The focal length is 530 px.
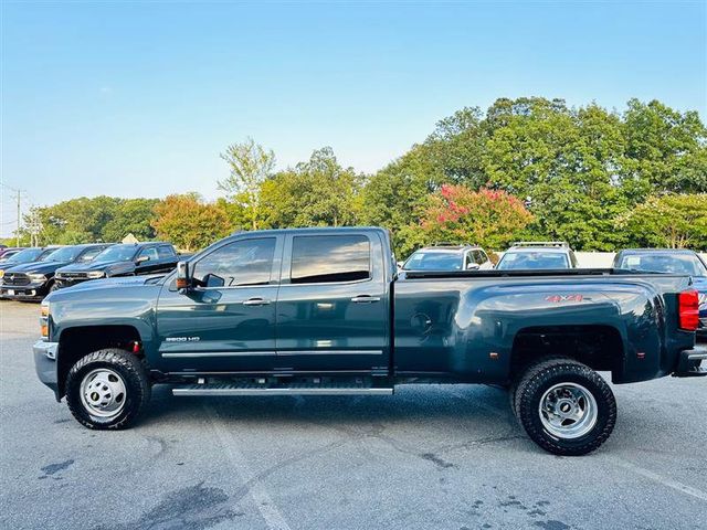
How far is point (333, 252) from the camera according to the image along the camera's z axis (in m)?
5.21

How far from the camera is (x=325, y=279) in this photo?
5125 millimetres

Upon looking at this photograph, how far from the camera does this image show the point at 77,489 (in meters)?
3.96

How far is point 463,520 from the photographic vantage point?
3455 mm

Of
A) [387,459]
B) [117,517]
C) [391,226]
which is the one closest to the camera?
[117,517]

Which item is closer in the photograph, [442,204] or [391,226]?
[442,204]

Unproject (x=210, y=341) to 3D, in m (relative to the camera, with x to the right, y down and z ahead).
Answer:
(-1.38, 0.74, 5.09)

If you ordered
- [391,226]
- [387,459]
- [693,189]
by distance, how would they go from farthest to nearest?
[391,226] → [693,189] → [387,459]

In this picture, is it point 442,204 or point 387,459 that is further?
point 442,204

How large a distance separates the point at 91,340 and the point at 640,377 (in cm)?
541

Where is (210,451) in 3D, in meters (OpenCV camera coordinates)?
(-1.28, 1.66, 4.69)

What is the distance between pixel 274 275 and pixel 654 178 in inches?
1339

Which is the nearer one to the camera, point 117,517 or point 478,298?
point 117,517

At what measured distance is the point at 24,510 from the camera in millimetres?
3641

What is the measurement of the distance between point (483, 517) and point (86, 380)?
3.95m

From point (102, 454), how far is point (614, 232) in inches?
1321

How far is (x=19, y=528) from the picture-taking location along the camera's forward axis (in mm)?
3412

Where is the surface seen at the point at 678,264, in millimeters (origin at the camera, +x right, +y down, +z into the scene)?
(6448, -11, 10422)

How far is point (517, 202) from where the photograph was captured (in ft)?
91.9

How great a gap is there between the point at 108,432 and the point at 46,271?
12.7m

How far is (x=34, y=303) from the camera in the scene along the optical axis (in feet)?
54.4

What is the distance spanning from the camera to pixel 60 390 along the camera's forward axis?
5.32 m

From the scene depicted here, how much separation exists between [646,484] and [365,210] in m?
39.3
